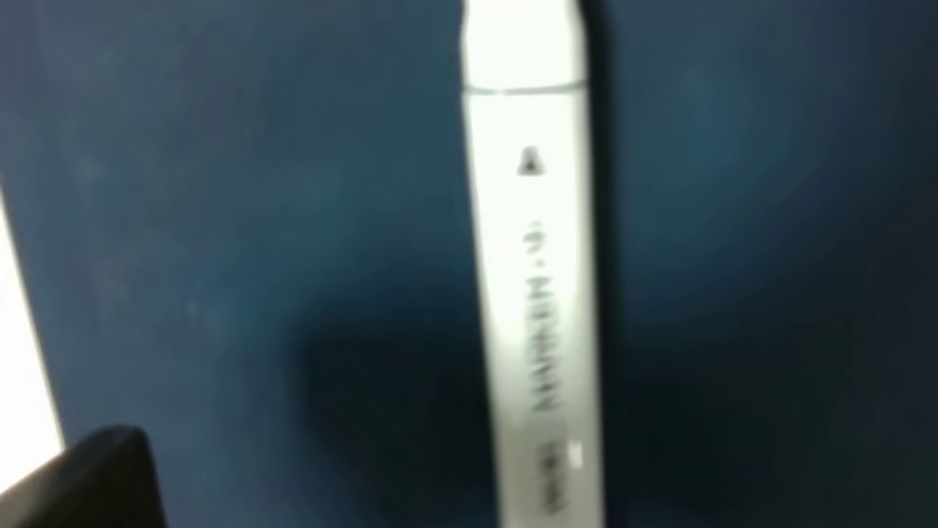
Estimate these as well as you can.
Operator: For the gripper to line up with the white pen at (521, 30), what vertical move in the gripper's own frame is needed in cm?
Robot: 5.1 cm up
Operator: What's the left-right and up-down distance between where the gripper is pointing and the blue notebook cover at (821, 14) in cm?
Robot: 3.6 cm right / 5.1 cm up
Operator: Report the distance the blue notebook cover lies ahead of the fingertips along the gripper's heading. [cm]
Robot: 3.7 cm
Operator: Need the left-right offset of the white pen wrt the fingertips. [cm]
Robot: 0.5 cm left
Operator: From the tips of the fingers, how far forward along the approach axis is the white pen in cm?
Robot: 2.6 cm
